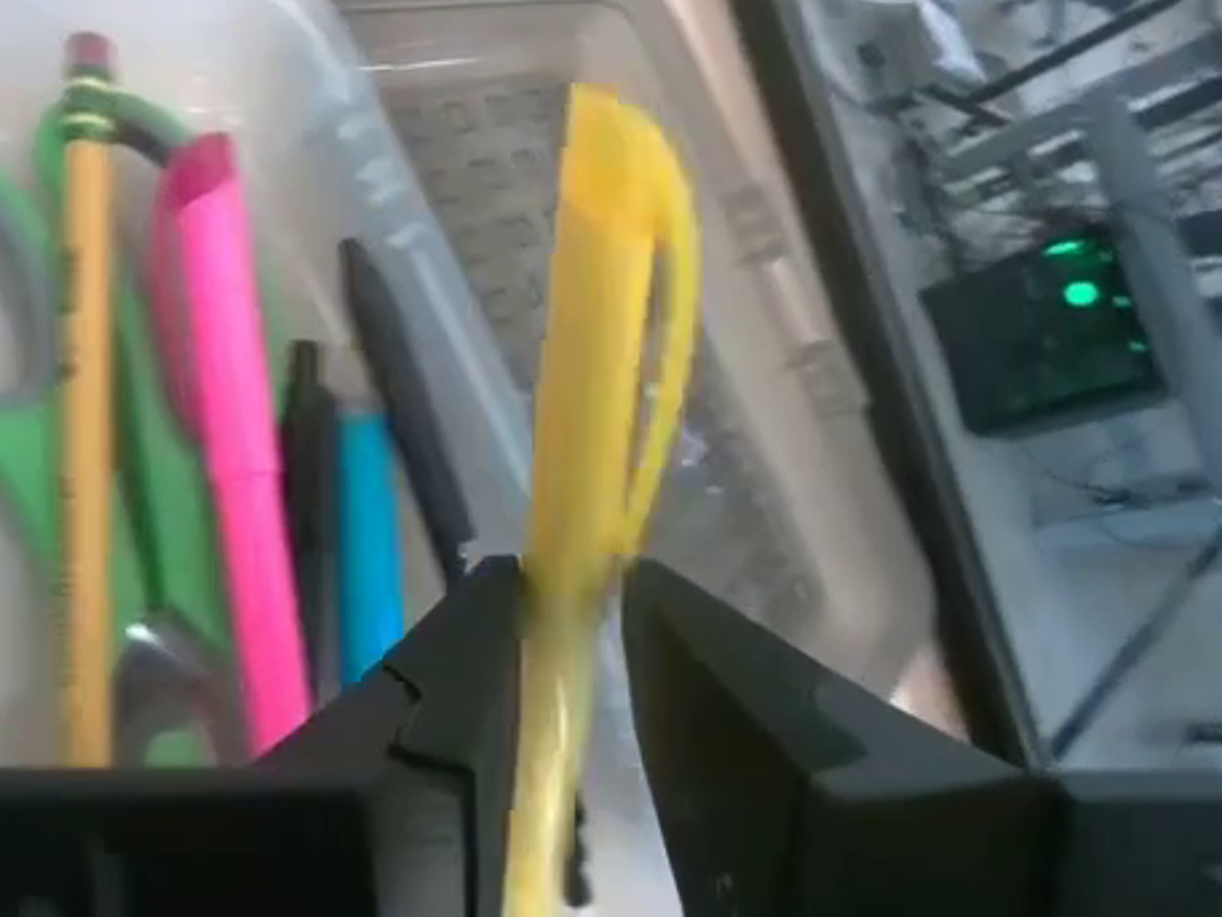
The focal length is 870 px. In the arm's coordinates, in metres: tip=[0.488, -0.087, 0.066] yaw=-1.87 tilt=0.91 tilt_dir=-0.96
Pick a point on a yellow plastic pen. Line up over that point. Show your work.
Yellow plastic pen: pixel (602, 356)
Where the gripper would land: (332, 632)
Gap right in the image ≈ -0.014 m, after correcting for the viewing angle (in raw pixels, the point is right of the landing spot)
Gap up in the image ≈ 0.021 m
Image right, in the arm's axes = (cos(yaw), sin(yaw)) = (cos(-1.87), sin(-1.87)) = (-0.295, -0.956)
Image up, in the arm's axes = (-sin(yaw), cos(yaw)) = (0.956, -0.295)
Move = gap right × image right + gap up × image up = -0.014 × (-0.295, -0.956) + 0.021 × (0.956, -0.295) = (0.024, 0.007) m
Target = tip + move = (0.488, -0.087) + (0.024, 0.007) = (0.512, -0.080) m
Distance to move = √(0.024² + 0.007²) = 0.025 m
Lined up before moving (within 0.02 m)? 0.025 ≥ 0.02, so no
